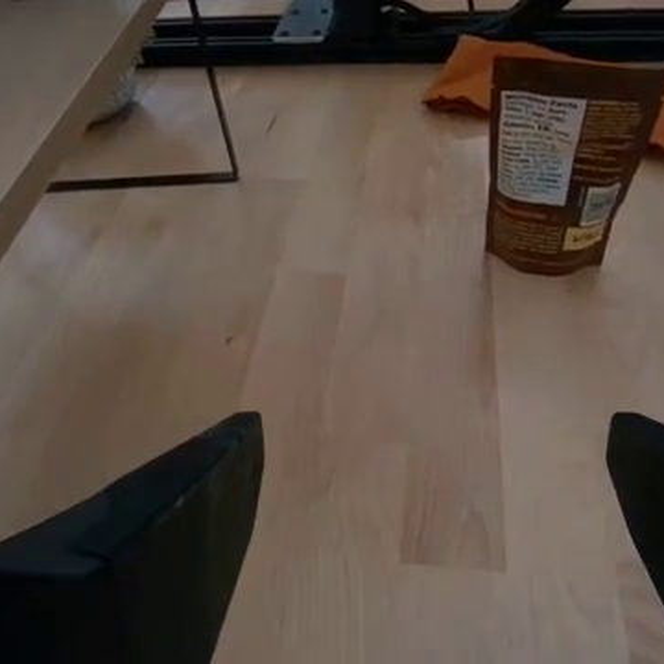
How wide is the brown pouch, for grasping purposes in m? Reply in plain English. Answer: To grasp the brown pouch, the gripper must open about 0.075 meters.
